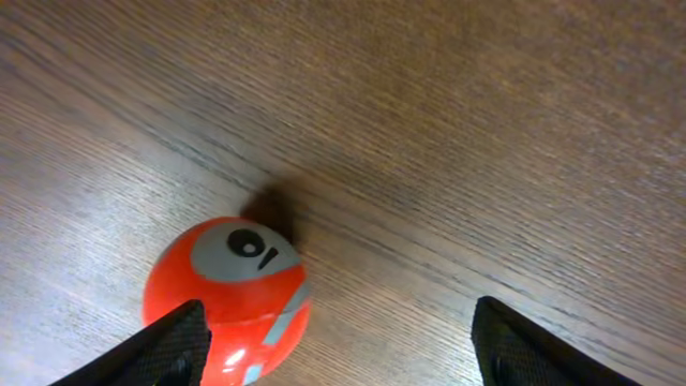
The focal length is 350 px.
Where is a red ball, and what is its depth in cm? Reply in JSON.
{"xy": [229, 266], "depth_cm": 11.4}
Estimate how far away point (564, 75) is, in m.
0.119
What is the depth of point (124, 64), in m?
0.143
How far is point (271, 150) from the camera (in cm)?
14.5
